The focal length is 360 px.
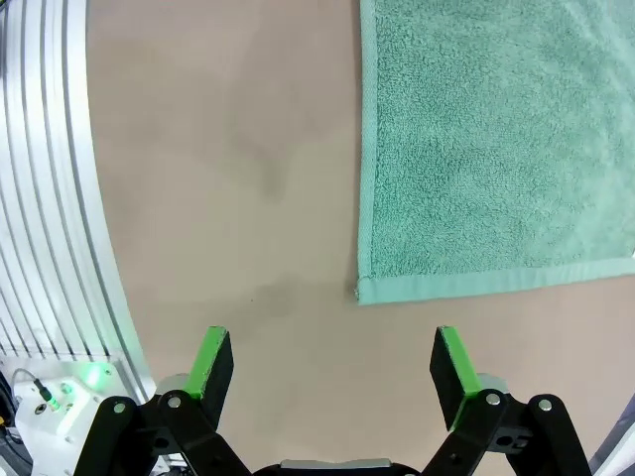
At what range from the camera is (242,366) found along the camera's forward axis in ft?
0.77

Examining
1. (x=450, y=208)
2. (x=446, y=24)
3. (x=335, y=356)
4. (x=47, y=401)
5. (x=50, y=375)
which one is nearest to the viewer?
(x=446, y=24)

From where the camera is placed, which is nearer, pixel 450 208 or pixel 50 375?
pixel 450 208

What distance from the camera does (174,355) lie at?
225mm

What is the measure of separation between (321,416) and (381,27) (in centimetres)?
26.8

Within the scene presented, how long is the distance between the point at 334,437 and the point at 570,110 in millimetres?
308

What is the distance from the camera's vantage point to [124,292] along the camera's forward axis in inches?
8.05

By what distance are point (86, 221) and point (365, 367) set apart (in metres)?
0.31

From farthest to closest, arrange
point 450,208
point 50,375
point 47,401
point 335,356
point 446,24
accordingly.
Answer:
point 50,375, point 47,401, point 335,356, point 450,208, point 446,24

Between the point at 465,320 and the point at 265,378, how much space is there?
14.8cm

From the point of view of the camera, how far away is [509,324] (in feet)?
0.81

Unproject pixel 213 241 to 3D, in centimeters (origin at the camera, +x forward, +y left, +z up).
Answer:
(19.7, 6.0, 0.3)

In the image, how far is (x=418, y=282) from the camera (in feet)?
0.73

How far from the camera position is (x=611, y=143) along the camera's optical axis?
19.7 cm

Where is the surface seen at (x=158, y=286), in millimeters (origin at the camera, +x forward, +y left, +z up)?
(205, 99, -24)

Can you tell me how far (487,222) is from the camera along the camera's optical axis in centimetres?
21.1

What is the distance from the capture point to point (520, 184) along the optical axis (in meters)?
0.20

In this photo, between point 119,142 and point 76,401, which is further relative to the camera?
point 76,401

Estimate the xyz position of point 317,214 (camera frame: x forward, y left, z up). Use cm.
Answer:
(19.8, 0.1, 1.8)

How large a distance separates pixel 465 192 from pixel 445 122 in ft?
0.15

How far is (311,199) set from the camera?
19.4 centimetres

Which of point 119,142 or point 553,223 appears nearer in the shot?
point 119,142

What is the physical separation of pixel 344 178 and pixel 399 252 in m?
0.06
